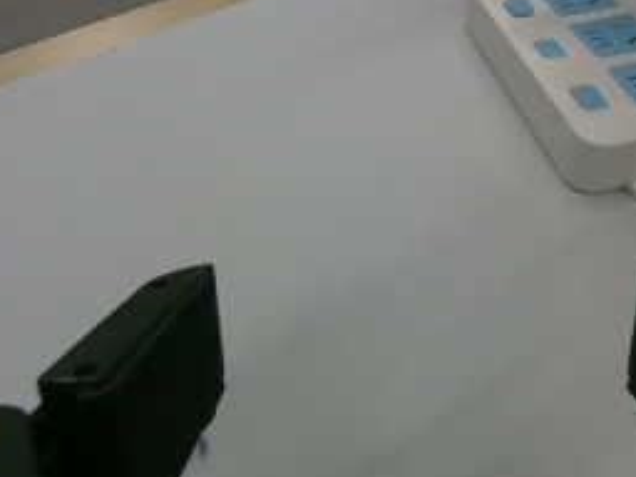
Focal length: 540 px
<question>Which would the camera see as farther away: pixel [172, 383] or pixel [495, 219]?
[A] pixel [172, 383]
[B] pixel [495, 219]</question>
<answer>B</answer>
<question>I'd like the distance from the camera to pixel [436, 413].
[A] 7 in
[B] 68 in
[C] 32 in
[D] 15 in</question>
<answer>A</answer>
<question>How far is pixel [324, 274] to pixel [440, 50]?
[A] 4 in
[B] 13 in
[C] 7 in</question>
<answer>C</answer>
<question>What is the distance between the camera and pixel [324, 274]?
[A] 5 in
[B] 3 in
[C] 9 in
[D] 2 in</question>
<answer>C</answer>
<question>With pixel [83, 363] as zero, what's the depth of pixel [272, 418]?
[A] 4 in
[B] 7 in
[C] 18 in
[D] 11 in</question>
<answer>A</answer>
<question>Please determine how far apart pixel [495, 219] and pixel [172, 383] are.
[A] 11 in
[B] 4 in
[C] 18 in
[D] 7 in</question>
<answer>D</answer>
